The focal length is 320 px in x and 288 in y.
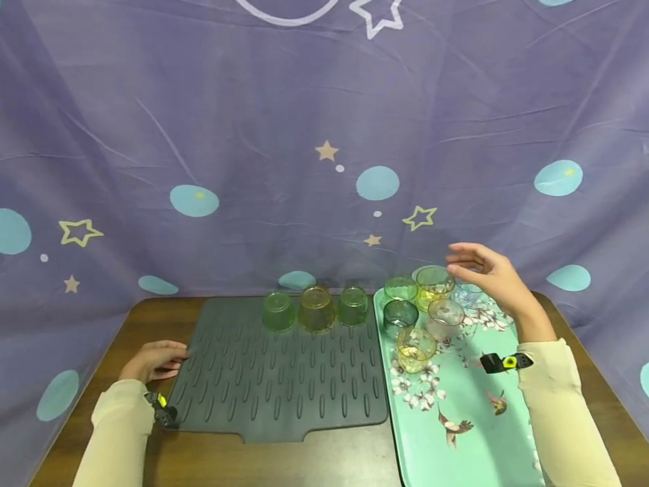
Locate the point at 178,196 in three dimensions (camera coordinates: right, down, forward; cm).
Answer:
(-22.7, -8.1, 51.6)

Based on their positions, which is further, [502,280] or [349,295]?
[349,295]

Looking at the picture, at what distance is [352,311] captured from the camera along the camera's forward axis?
71.4 cm

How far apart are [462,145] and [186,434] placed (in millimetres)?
693

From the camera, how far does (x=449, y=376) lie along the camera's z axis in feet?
2.010

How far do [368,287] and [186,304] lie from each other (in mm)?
429

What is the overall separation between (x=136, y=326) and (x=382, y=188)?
2.041 feet

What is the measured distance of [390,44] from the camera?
392mm

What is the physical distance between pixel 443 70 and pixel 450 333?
21.73 inches

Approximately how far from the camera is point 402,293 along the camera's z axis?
0.772 m

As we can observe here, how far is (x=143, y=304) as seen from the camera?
76.5cm

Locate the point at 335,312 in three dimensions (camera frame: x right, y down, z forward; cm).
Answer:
(2.4, 16.9, 71.1)

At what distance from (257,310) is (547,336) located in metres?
0.564

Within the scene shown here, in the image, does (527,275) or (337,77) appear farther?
(527,275)

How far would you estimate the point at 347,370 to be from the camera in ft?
2.082

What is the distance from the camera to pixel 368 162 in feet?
1.673

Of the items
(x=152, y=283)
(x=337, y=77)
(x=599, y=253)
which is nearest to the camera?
(x=337, y=77)

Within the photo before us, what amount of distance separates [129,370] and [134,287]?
0.261 meters

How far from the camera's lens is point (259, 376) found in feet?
2.062

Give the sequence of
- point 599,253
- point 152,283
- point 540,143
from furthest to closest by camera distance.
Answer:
point 152,283 > point 599,253 > point 540,143

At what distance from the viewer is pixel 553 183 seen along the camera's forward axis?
1.790 ft

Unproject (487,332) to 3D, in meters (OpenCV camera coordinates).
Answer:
(0.356, 0.215, 0.685)

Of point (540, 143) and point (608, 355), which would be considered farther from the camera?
point (608, 355)
